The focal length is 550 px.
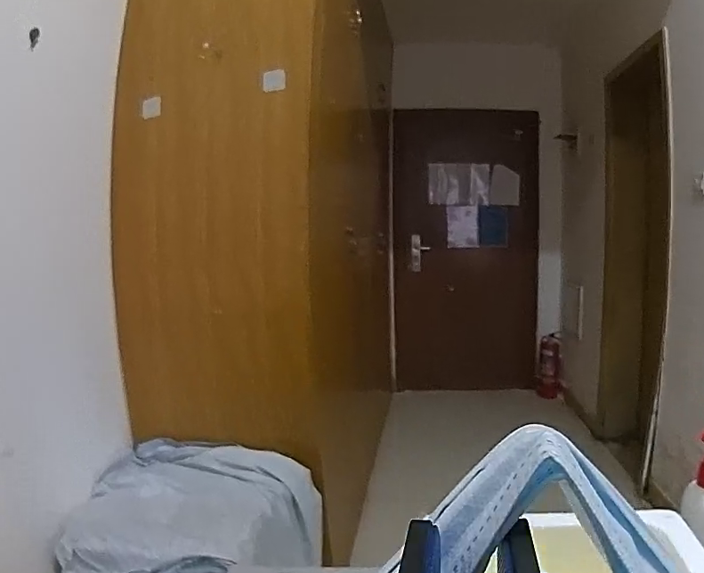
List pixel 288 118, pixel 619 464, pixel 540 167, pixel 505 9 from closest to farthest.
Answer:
1. pixel 288 118
2. pixel 619 464
3. pixel 505 9
4. pixel 540 167

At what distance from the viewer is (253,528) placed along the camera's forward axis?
1.087 metres

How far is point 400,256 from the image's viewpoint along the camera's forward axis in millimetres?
3898

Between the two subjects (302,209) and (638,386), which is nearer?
(302,209)

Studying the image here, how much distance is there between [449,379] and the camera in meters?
3.906

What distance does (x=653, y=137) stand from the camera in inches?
85.15

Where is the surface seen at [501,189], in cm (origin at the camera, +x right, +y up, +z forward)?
(102.9, 71.0, 376.0)

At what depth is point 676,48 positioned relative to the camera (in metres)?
1.758

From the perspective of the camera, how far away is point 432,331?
3.905 meters

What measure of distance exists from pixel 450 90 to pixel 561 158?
929mm

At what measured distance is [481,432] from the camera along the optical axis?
9.816 ft

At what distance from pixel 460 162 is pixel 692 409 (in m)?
2.551

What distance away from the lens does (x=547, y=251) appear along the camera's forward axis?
374.7 centimetres

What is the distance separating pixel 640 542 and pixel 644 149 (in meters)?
2.906

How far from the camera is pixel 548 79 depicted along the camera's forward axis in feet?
11.984

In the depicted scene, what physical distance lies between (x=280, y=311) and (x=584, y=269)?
2.323 meters

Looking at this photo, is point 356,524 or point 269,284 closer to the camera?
point 269,284

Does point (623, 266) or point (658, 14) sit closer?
point (658, 14)

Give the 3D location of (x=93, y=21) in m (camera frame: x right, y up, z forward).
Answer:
(-0.738, 0.748, 1.266)

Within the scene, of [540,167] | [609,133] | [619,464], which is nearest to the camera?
[619,464]

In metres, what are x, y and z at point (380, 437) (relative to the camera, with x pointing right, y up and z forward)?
(0.151, -0.841, 2.997)

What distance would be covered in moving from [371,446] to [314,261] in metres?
1.383

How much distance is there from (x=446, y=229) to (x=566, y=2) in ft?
5.849
